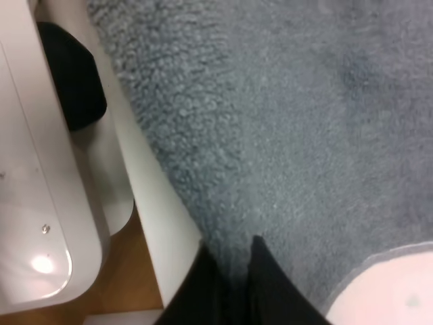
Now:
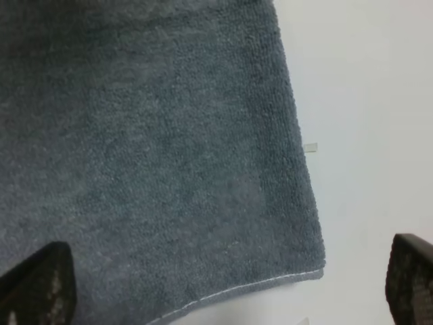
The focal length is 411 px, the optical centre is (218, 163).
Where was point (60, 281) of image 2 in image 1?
on the gripper
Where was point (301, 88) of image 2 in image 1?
out of view
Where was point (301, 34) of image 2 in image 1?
out of view
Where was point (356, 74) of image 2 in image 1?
out of view
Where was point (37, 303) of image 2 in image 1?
on the gripper
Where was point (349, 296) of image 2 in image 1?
out of view
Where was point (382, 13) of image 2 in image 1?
out of view
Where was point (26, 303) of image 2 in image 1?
on the gripper
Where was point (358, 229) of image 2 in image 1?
out of view
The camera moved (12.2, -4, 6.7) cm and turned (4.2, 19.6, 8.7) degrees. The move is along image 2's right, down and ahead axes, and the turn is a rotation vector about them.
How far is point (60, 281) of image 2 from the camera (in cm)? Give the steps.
In image 1: it moves with the camera, so can't triangulate
Depth by eye ≈ 11.3 cm
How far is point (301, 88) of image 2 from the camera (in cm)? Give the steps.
In image 1: out of view, so can't triangulate
Depth by eye ≈ 23.5 cm
